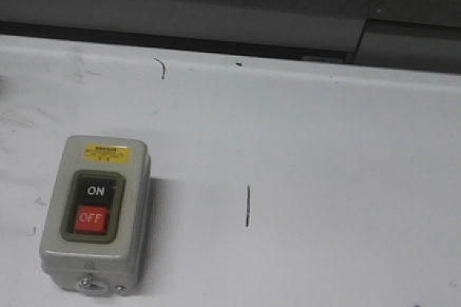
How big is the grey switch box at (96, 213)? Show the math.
True size ≈ 10.6 cm
Opposite edges: (85, 293), (107, 137)
Size in the image = sqrt((107 - 85)^2 + (293 - 137)^2) = 158 px
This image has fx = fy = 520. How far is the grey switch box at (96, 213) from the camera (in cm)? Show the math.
Distance = focal length * true size / size in the image = 520 * 10.6 / 158 = 34.9 cm
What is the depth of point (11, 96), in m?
0.44
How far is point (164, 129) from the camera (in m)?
0.43
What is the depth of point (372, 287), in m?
0.37
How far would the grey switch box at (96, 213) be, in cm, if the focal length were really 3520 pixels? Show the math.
Distance = focal length * true size / size in the image = 3520 * 10.6 / 158 = 236.2 cm
